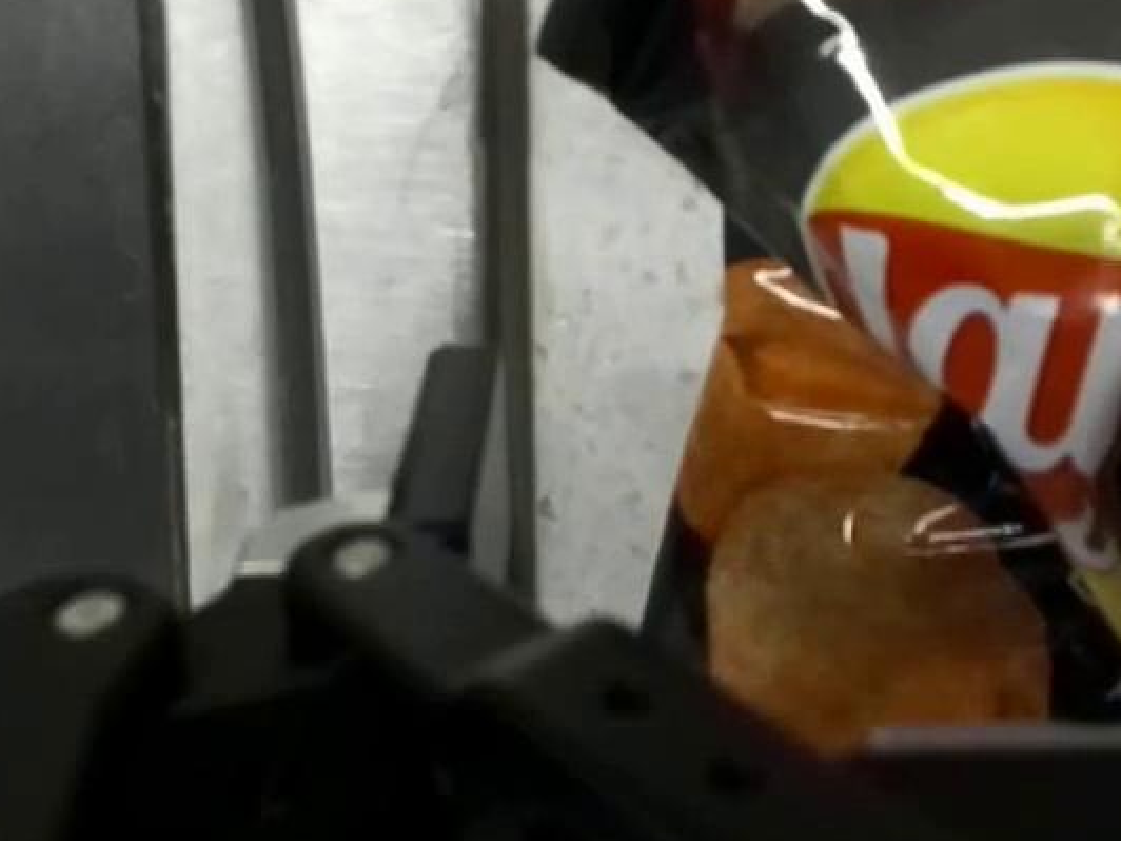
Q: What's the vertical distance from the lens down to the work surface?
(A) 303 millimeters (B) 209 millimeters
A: (B)
